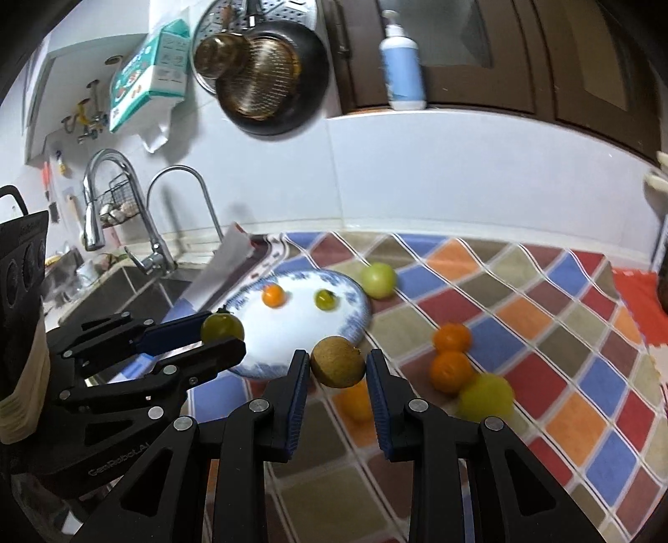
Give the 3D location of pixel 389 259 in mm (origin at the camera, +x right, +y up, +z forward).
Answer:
(87, 47, 428)

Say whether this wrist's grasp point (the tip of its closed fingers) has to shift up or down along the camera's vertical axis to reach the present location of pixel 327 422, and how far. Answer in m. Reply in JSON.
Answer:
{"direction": "down", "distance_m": 0.089}

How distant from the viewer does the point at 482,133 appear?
0.953 feet

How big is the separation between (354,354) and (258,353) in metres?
0.21

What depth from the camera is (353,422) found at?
214 millimetres

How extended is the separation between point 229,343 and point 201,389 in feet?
0.61

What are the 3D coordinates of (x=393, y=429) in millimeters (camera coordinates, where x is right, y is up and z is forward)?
(17, -44, 70)

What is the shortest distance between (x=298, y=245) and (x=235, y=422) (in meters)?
0.44

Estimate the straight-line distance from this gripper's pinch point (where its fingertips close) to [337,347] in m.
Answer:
0.01

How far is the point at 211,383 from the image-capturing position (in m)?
0.27

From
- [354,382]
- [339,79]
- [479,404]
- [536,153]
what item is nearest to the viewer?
[354,382]

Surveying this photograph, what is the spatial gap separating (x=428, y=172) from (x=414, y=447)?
1.297 feet

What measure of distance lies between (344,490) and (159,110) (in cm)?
66.9

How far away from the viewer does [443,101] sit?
329 millimetres

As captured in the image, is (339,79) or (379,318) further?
(339,79)

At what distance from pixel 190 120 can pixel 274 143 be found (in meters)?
0.24

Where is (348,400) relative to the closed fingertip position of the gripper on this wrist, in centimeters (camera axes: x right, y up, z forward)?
(0.8, -6.4, 8.4)

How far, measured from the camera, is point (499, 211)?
0.35 metres

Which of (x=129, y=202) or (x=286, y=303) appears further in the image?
(x=129, y=202)

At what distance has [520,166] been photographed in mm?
294

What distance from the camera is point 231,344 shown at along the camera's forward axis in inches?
5.32

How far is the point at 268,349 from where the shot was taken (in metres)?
0.30

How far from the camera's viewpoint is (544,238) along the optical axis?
0.33 m

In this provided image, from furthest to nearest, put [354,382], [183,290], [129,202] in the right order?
1. [129,202]
2. [183,290]
3. [354,382]

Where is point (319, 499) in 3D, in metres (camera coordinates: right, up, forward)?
(-0.014, -0.170, 0.155)

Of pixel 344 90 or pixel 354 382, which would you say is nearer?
pixel 354 382

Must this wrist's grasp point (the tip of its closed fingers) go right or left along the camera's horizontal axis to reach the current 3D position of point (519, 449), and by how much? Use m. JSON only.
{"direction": "right", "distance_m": 0.053}
